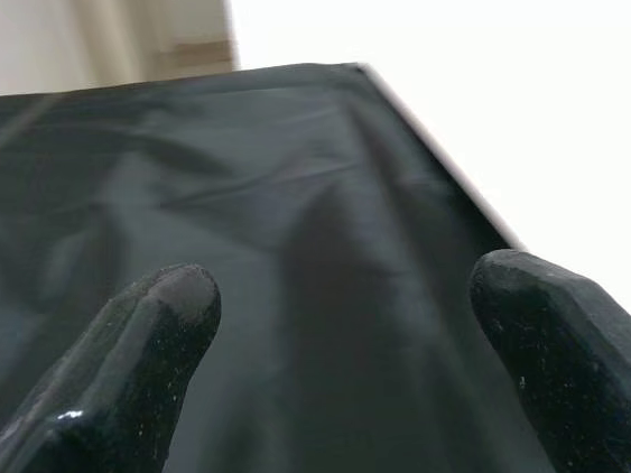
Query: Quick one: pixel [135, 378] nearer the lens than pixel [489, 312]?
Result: Yes
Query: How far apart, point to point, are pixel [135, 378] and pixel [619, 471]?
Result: Approximately 68 millimetres
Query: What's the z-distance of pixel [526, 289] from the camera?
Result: Approximately 81 millimetres
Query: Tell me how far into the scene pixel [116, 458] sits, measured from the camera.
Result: Approximately 61 millimetres
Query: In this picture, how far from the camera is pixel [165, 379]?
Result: Approximately 73 millimetres
